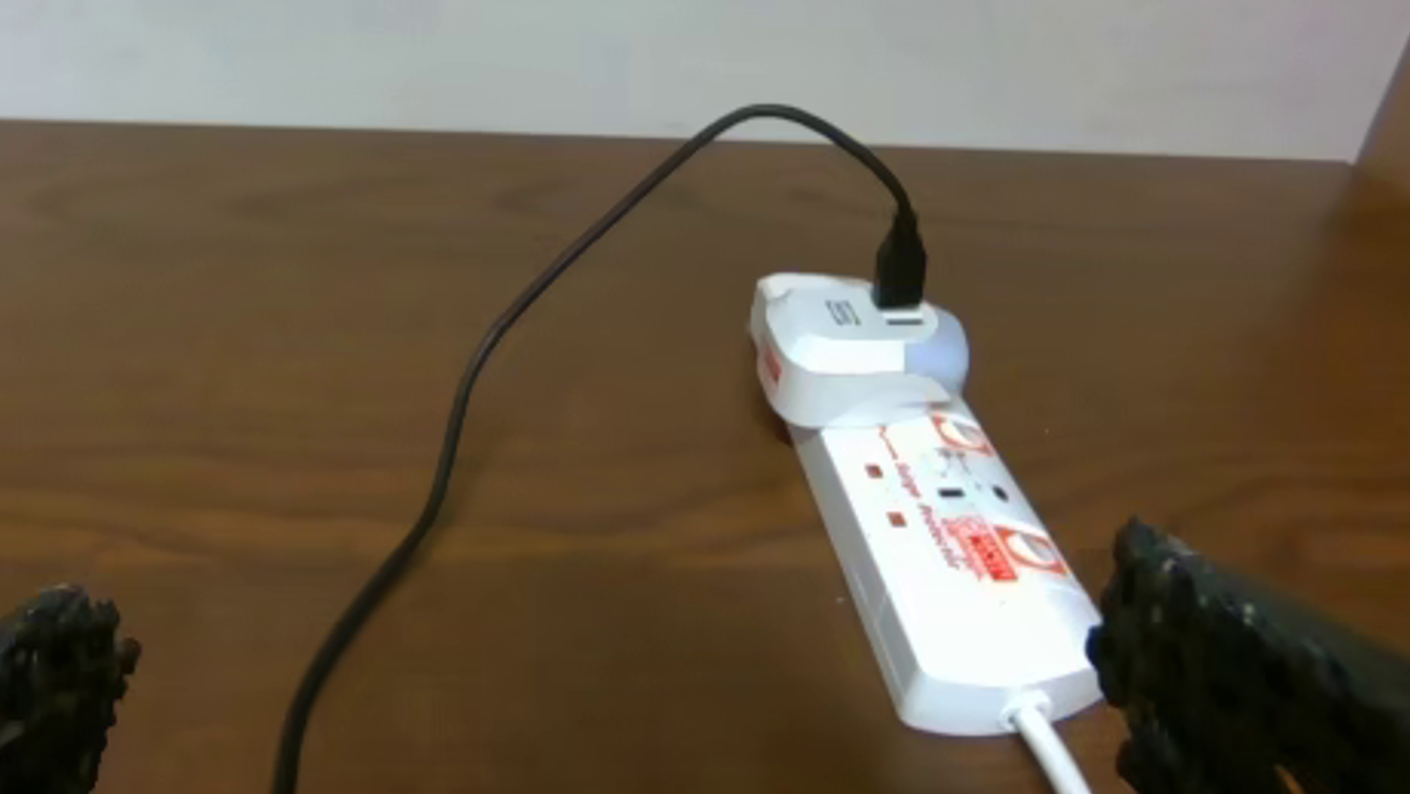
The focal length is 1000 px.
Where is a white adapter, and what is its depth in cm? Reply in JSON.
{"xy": [979, 611], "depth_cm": 27.7}
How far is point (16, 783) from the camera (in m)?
0.084
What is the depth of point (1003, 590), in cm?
28.4
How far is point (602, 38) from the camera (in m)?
0.595
